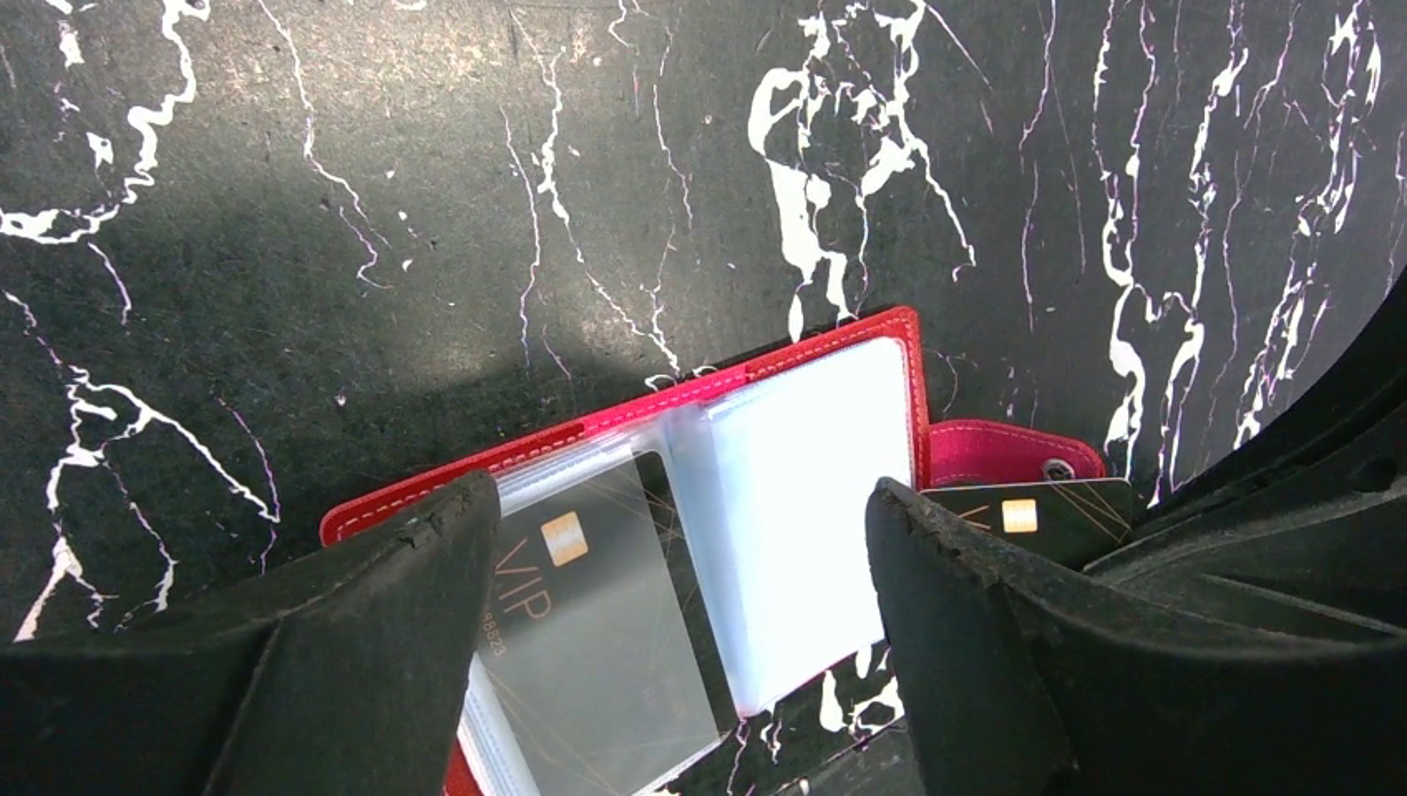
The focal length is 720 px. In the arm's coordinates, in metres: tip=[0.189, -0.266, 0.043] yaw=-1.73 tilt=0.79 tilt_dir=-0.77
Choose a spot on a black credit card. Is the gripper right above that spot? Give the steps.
Black credit card: at (598, 650)
Spot straight below the gripper: (639, 464)
Gap right in the picture ≈ -0.012 m
Gap up in the picture ≈ -0.045 m
Picture right, in the arm's axes = (cos(yaw), sin(yaw)) = (cos(-1.73), sin(-1.73)) = (-0.159, -0.987)
Picture up, in the arm's axes = (-sin(yaw), cos(yaw)) = (0.987, -0.159)
Move = gap right · picture right + gap up · picture up = -0.012 · (-0.159, -0.987) + (-0.045) · (0.987, -0.159) = (-0.043, 0.019) m
Target = tip + move = (0.189, -0.266) + (-0.043, 0.019) = (0.146, -0.247) m
Distance to move = √((-0.043)² + 0.019²) = 0.047 m
Lined up (within 0.02 m)? 0.047 ≥ 0.02, so no
